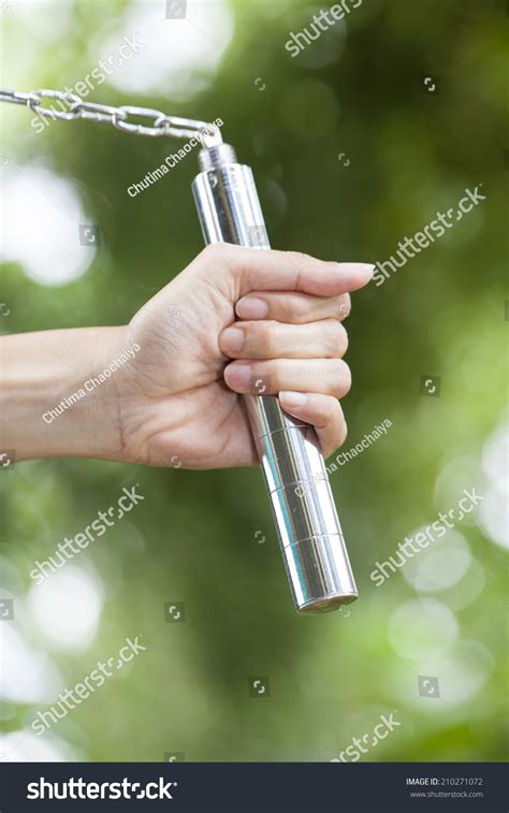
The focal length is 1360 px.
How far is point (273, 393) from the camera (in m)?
0.665
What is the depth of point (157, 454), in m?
0.776
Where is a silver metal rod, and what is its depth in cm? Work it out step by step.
Location: (273, 424)
Edges: (215, 147), (328, 608)
Span in pixels = sqrt((328 - 215)**2 + (608 - 147)**2) = 475 px
Real span ~ 22.0 cm
Distance from the camera = focal length * real span / span in pixels = 1360 * 22.0 / 475 = 63.0 cm
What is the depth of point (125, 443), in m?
0.785
